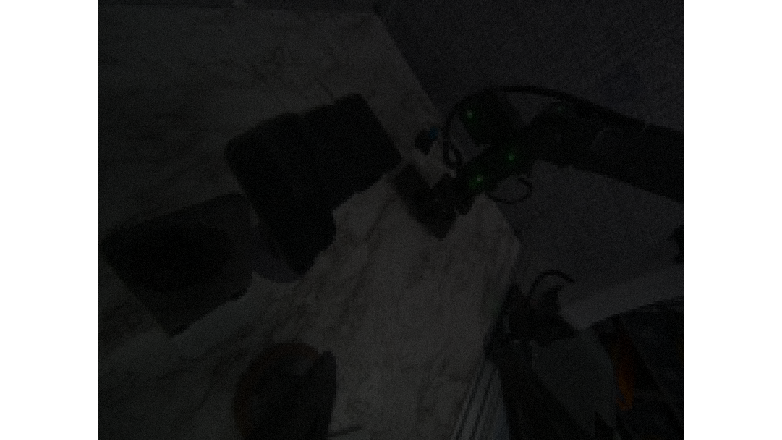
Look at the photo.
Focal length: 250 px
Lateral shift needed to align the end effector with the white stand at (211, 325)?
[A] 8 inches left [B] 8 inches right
A
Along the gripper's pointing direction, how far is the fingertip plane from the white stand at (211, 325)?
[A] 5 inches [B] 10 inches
A
